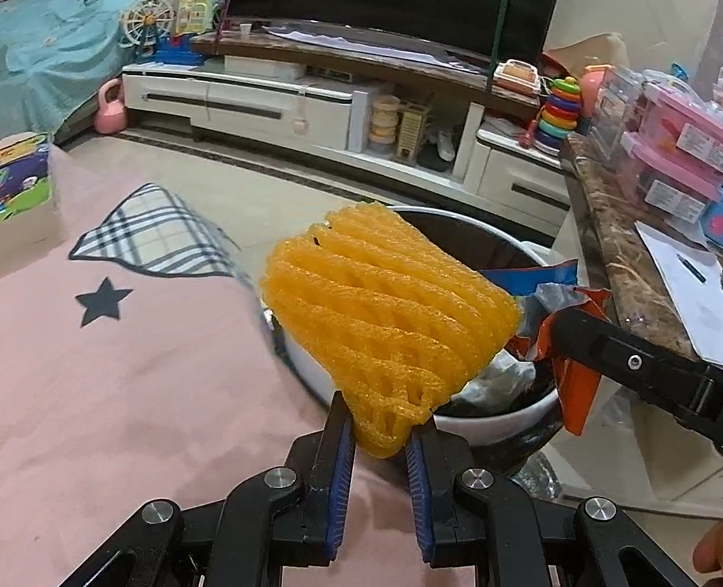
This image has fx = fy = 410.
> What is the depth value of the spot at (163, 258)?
285 millimetres from the camera.
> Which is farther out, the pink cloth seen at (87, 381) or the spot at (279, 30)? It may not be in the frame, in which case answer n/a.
The spot at (279, 30) sits farther back.
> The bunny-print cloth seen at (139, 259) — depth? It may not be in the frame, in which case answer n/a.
n/a
